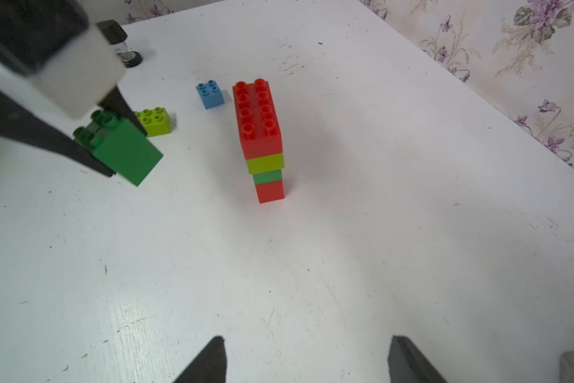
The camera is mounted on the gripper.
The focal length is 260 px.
Between the white table at (x=372, y=235) and the toy block tower at (x=262, y=142), the one that comes first in depth is the toy block tower.
The distance from the camera to the small blue studded brick at (x=210, y=94) is 400 millimeters.
The distance from the camera to the lime green studded brick at (x=155, y=121) is 367 millimeters.
To fit around the toy block tower at (x=262, y=142), the fingers should spread 33 millimeters.
The actual length of the toy block tower at (x=262, y=142) is close to 131 millimeters.
